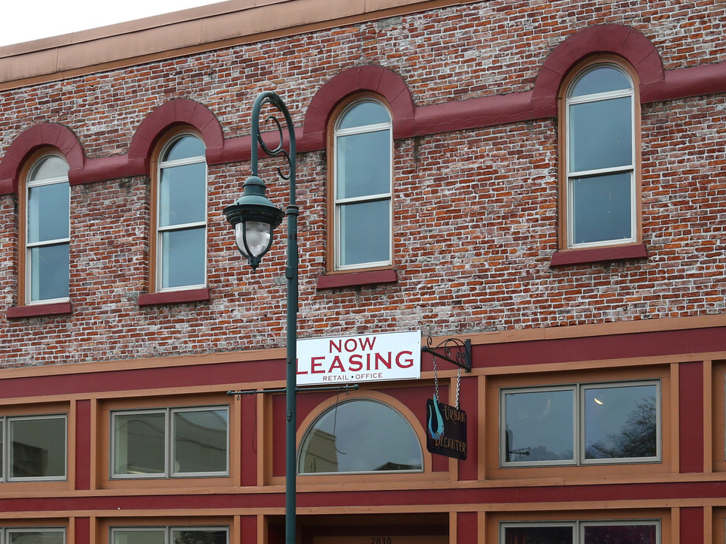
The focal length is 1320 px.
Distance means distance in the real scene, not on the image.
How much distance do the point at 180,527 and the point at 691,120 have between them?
26.5ft

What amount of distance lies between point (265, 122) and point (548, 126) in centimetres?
377

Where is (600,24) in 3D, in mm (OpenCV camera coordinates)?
(2656, -2767, 14686)

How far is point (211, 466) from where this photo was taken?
54.9 ft

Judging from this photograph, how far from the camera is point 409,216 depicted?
1557 cm

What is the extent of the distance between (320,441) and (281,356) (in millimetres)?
1143

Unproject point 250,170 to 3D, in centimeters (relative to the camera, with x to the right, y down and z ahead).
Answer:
(-140, -126, 1668)

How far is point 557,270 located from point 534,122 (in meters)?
1.73

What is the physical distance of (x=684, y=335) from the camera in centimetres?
1379

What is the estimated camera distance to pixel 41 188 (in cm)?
1866

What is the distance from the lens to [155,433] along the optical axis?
1721 centimetres

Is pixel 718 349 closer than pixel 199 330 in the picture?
Yes

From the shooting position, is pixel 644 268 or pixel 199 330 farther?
pixel 199 330

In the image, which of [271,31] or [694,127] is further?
[271,31]

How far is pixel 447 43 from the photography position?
615 inches

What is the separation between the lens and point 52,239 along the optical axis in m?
18.4

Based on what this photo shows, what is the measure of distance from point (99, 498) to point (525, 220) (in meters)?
6.76

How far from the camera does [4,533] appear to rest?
59.6 ft

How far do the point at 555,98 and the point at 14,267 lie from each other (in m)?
8.06

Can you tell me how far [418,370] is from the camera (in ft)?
49.3

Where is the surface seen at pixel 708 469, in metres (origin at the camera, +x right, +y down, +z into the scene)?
(3.60, 2.06, 13.46)
